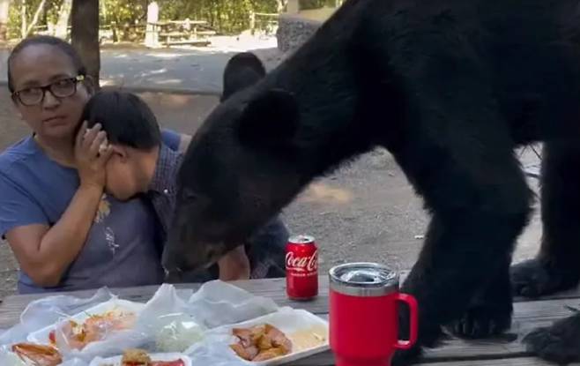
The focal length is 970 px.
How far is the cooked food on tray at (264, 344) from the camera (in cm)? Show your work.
Endpoints: (230, 346), (288, 338)
Physical size: about 12.9 cm
Size in the image = sqrt((288 - 230)^2 + (346 - 338)^2) = 59 px
Depth = focal length * physical size / size in the image = 970 * 12.9 / 59 = 212.1 cm
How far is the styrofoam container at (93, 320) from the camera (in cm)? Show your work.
Endpoints: (39, 342), (138, 302)
Physical size: about 25.5 cm
Size in the image = sqrt((138 - 39)^2 + (342 - 302)^2) = 107 px
Depth = focal length * physical size / size in the image = 970 * 25.5 / 107 = 231.2 cm
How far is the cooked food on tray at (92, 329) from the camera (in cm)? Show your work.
Endpoints: (48, 339), (135, 319)
Physical size: about 20.0 cm
Size in the image = sqrt((135 - 48)^2 + (339 - 319)^2) = 89 px
Depth = focal length * physical size / size in the image = 970 * 20.0 / 89 = 218.0 cm
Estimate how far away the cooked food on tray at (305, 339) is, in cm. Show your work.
Endpoints: (291, 342), (327, 331)
Physical size: about 8.6 cm
Size in the image = sqrt((327 - 291)^2 + (342 - 331)^2) = 38 px
Depth = focal length * physical size / size in the image = 970 * 8.6 / 38 = 219.5 cm
